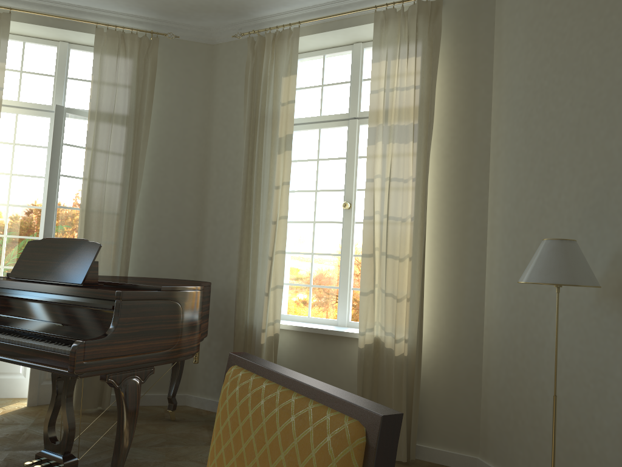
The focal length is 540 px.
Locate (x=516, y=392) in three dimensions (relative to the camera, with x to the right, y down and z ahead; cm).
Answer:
(131, 101, 342)

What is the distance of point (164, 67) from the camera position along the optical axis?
518 cm

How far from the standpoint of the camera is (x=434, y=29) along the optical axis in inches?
158

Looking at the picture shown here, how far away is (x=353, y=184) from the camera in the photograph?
4.74 meters

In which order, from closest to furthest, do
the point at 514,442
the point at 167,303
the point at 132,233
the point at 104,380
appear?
1. the point at 104,380
2. the point at 167,303
3. the point at 514,442
4. the point at 132,233

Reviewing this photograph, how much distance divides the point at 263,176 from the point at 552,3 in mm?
2518

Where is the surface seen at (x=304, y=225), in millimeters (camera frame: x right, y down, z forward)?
(-65, -70, 4987)

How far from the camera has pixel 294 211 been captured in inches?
199

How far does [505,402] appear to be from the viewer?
352 cm

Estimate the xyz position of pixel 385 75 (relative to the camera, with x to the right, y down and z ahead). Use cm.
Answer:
(58, -123, 418)

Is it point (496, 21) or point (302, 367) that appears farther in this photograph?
point (302, 367)

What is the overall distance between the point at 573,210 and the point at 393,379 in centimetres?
170

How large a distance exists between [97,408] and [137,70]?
3.07 metres

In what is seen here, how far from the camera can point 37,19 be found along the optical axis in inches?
193

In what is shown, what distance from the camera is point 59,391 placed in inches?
135

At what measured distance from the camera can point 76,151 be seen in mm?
5021

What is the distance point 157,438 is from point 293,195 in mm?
2370

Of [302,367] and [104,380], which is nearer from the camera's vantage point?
[104,380]

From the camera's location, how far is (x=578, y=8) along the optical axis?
10.3 feet

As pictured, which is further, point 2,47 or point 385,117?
point 2,47

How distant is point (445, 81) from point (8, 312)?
3.43 metres

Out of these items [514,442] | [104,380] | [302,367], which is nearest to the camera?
[104,380]

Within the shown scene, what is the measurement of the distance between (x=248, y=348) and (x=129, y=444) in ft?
5.76
